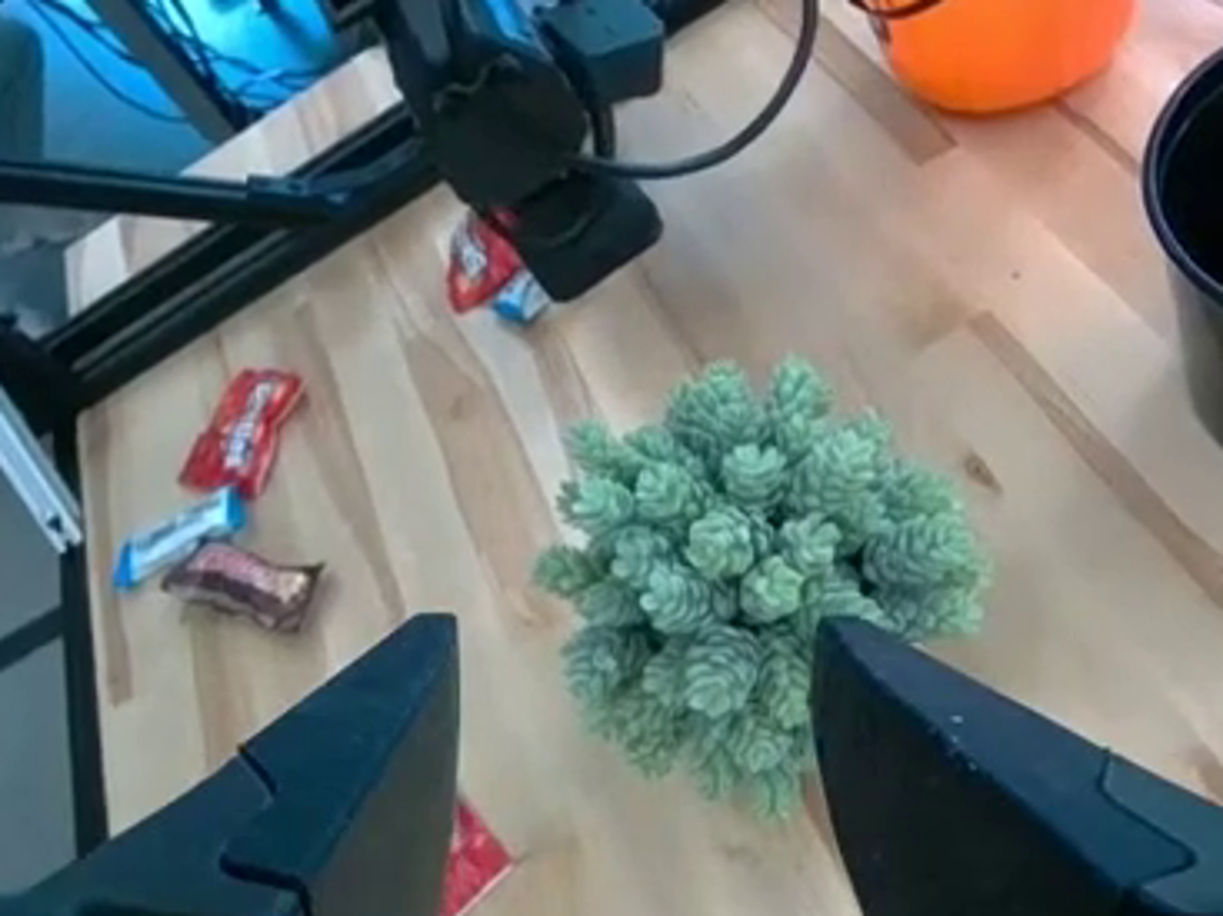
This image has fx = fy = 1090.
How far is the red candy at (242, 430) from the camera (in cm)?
65.2
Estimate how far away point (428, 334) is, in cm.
62.7
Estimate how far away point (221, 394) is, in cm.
68.0
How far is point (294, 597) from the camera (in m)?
0.55
